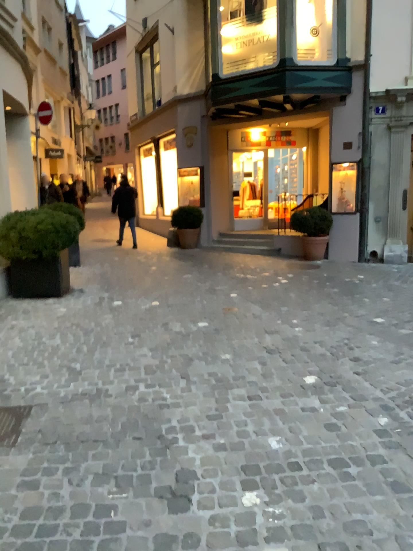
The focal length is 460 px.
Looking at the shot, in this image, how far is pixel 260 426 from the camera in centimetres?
261

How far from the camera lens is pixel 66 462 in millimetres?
2256

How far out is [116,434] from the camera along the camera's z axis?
252cm

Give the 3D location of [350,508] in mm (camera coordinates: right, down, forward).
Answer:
(608, 1000, 1925)

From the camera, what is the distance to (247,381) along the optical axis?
10.7ft

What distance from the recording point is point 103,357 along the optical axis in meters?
3.69

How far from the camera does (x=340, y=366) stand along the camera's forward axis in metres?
3.51

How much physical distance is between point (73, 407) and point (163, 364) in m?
0.89

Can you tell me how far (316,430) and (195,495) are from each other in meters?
0.85

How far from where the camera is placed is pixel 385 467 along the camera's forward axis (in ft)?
7.23

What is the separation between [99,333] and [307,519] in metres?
2.83

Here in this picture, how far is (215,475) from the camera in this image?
2156 millimetres

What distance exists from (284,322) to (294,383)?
4.89 ft

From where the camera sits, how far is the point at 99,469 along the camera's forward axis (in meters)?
2.20

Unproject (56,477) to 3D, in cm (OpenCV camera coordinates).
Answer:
(-70, 97, 214)

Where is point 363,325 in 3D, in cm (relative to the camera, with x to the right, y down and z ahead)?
(157, 55, 455)
